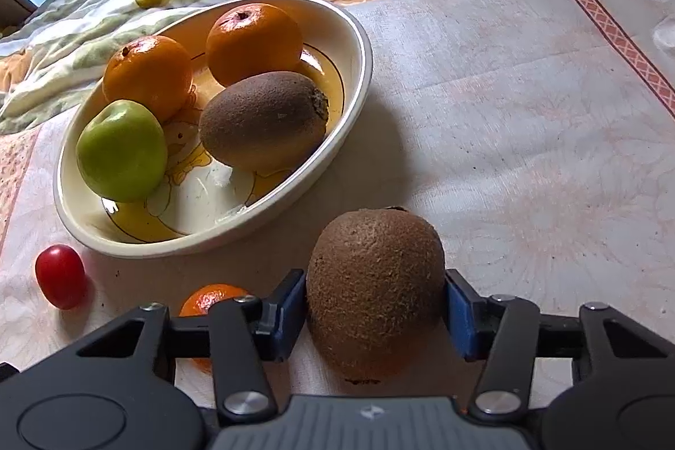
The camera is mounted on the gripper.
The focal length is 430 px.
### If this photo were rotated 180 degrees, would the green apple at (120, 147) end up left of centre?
No.

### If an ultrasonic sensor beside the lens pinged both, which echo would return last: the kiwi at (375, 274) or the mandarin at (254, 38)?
The mandarin.

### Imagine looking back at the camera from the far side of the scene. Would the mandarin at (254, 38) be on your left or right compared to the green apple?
Left.

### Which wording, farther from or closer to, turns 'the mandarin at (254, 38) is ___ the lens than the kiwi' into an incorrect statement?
Closer to.

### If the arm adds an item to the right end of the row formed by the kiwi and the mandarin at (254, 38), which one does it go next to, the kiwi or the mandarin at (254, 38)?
The kiwi.

